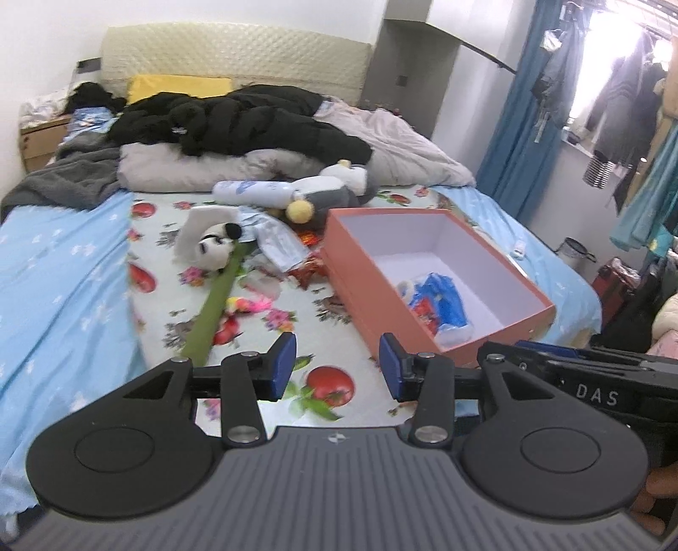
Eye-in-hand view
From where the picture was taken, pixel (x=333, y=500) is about 4.2 centimetres away.
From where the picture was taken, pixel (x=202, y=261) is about 50.8 centimetres away.
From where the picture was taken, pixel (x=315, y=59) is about 187.3 centimetres away.
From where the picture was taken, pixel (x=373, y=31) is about 194.0 centimetres away.
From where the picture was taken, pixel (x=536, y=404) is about 6.2 centimetres away.
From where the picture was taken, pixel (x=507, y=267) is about 57.7 centimetres away.
